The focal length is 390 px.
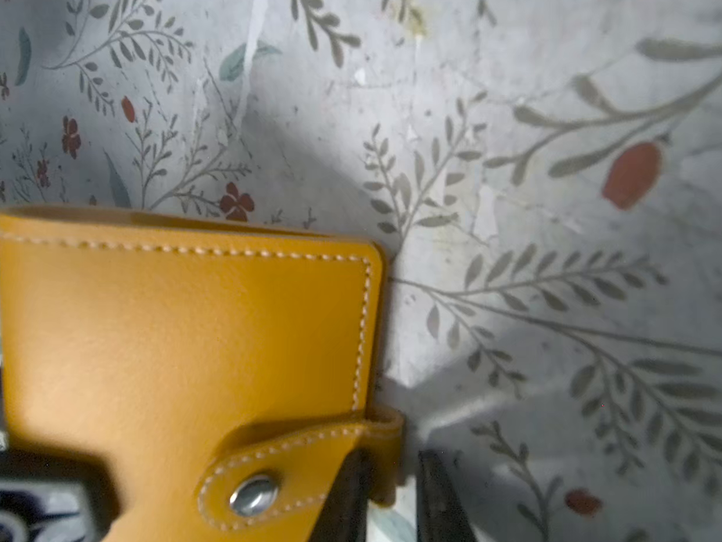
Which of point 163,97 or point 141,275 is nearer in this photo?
point 141,275

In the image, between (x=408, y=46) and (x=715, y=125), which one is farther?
(x=408, y=46)

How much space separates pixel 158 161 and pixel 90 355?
7.9 cm

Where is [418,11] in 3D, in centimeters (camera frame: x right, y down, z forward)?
(1.2, -5.0, 7.8)

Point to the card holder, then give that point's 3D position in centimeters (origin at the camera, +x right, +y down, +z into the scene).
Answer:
(183,343), at (-3.5, 1.3, 8.3)

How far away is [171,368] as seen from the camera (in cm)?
8.4

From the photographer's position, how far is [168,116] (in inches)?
5.20

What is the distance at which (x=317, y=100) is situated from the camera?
0.10 meters

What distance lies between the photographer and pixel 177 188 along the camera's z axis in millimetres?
136

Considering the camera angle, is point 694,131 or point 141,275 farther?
point 141,275

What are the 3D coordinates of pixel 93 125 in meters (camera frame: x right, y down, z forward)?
(-0.104, -0.054, 0.161)

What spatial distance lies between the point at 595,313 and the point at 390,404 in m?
0.05

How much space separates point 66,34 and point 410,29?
0.15 meters

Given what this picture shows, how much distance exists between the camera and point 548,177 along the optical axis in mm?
69

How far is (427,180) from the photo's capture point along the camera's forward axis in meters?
0.08

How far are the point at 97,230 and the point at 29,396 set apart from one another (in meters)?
0.04

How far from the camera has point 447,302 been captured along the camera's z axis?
8.6 cm

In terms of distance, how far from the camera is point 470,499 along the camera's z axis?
92 mm
